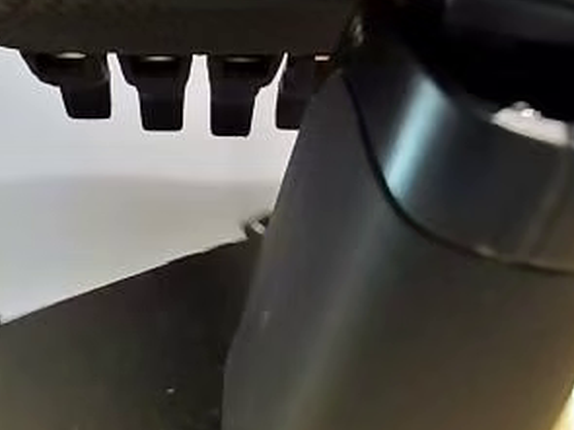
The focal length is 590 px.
[request] What's the camera's distance to the spot at pixel (213, 333)? [cm]
[reply] 11.3 centimeters
[request] From this vantage point, how far off is the spot at pixel (543, 158)? [cm]
[reply] 6.3 centimeters
[request] If I drew a straight line from the spot at pixel (353, 4) to the spot at pixel (543, 158), how long would it be? [cm]
[reply] 2.9 centimeters
[request] Let me know whether the spot at pixel (353, 4) is farther from the camera than 4 centimeters. Return a boolean.
[reply] True
[request] How far from the spot at pixel (308, 265) is the spot at pixel (213, 333)? [cm]
[reply] 4.2 centimeters
[request] What's the distance to the spot at pixel (524, 386) from the camera position? [cm]
[reply] 7.8 centimeters
[request] The spot at pixel (427, 125) closer than 10 centimeters to the lens? Return a boolean.
[reply] True
[request] Estimate depth: the spot at pixel (308, 265). [cm]
[reply] 7.9 centimeters
